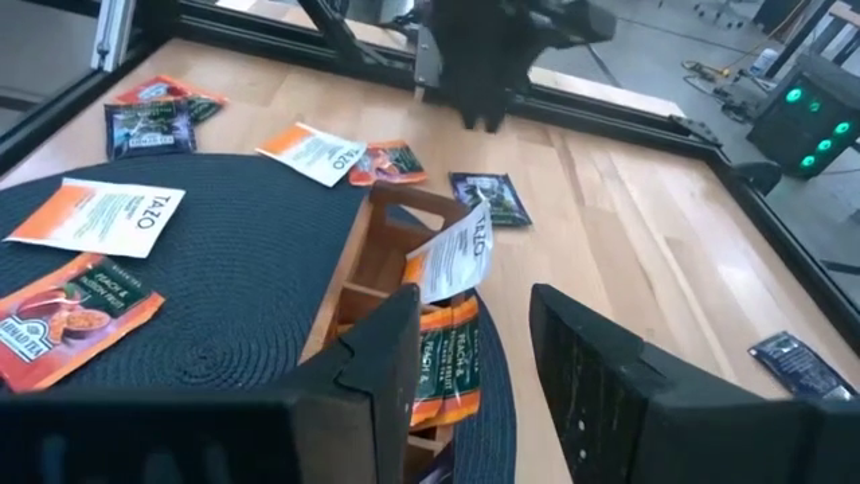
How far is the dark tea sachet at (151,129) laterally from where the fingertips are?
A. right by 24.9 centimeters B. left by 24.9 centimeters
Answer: B
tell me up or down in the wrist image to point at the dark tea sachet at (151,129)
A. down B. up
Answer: B
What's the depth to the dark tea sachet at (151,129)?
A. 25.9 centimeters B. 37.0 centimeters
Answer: B
